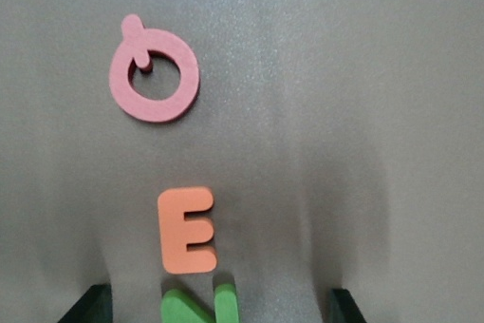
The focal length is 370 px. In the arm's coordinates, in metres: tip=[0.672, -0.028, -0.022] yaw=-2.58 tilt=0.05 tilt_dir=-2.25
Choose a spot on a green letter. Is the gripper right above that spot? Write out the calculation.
Green letter: at (186, 321)
Going straight down, the gripper lands at: (221, 305)
Offset right in the picture ≈ -0.013 m
Offset up in the picture ≈ 0.004 m
Picture right, in the arm's axes = (cos(yaw), sin(yaw)) = (cos(-2.58), sin(-2.58)) = (-0.846, -0.533)
Picture up, in the arm's axes = (-sin(yaw), cos(yaw)) = (0.533, -0.846)
Move = offset right · picture right + offset up · picture up = -0.013 · (-0.846, -0.533) + 0.004 · (0.533, -0.846) = (0.013, 0.004) m
Target = tip + move = (0.672, -0.028) + (0.013, 0.004) = (0.685, -0.024) m
Distance to move = √(0.013² + 0.004²) = 0.014 m
Lined up (within 0.02 m)? 0.014 < 0.02, so yes
